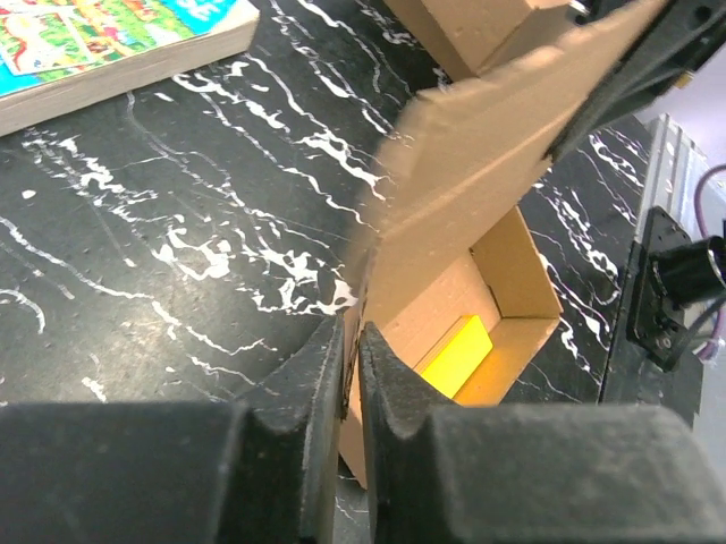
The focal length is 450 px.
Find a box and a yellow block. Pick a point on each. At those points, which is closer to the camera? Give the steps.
Box: pixel (465, 153), depth ≈ 14.3 cm
Yellow block: pixel (457, 354), depth ≈ 30.2 cm
Comparison: 14.3 < 30.2
Answer: box
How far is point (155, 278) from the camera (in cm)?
24.8
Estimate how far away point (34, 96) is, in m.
0.227
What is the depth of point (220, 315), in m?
0.258
